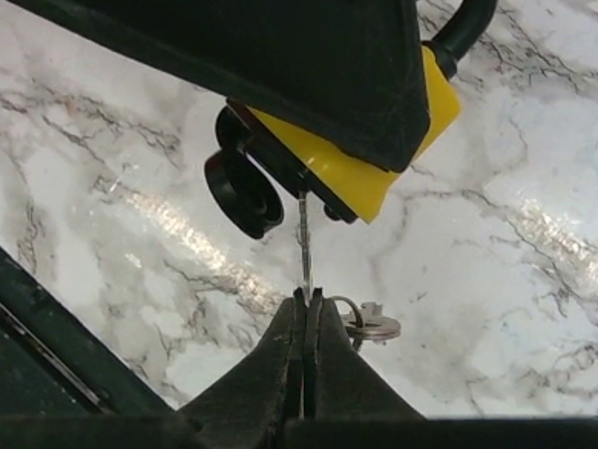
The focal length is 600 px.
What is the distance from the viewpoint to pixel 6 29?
364mm

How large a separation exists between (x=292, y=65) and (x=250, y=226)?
0.174ft

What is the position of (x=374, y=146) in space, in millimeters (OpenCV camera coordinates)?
(15, -15, 115)

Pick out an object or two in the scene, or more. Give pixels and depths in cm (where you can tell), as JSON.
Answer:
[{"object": "thin silver key", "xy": [302, 238]}, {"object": "black round cap", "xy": [243, 187], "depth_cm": 14.2}]

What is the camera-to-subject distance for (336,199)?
12.7 cm

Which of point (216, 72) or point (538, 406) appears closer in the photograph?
point (216, 72)

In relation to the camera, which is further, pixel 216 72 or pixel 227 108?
pixel 227 108

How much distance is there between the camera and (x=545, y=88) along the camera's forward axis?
0.299 metres

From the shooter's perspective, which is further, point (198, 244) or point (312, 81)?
point (198, 244)

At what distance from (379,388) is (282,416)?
0.66 inches

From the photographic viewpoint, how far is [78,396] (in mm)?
356

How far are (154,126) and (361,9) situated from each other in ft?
0.851

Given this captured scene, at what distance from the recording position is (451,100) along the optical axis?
0.128 m

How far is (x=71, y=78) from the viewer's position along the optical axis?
35.5 cm

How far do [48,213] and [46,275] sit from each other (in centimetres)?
3.6

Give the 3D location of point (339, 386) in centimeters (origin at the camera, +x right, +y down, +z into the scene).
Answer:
(0.6, 2.4, 8.9)

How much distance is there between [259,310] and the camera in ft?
1.084

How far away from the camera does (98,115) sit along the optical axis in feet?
1.151
